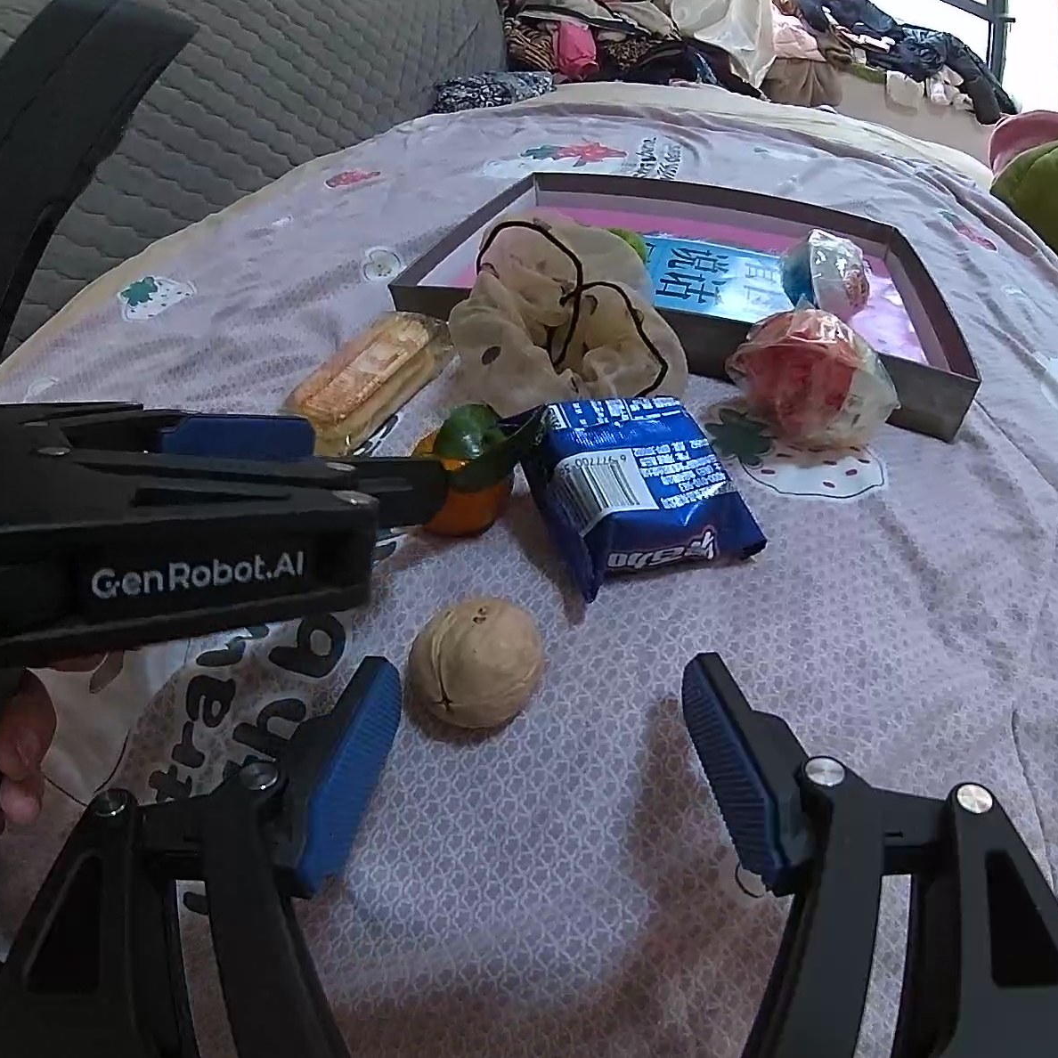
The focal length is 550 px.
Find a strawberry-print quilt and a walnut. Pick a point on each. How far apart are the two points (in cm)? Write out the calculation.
Strawberry-print quilt: at (950, 658), depth: about 13.1 cm
Walnut: at (476, 661), depth: about 11.9 cm
Gap across the image: about 14.1 cm
Depth gap = 13.1 - 11.9 = 1.2 cm
Distance = sqrt(gap across the image^2 + depth gap^2) = sqrt(14.1^2 + 1.2^2) = 14.2 cm
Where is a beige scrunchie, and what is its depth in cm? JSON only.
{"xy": [550, 328], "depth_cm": 21.4}
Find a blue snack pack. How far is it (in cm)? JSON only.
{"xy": [639, 487], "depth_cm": 15.2}
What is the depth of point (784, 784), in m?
0.07
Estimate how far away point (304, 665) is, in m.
0.14
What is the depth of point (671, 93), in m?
1.08
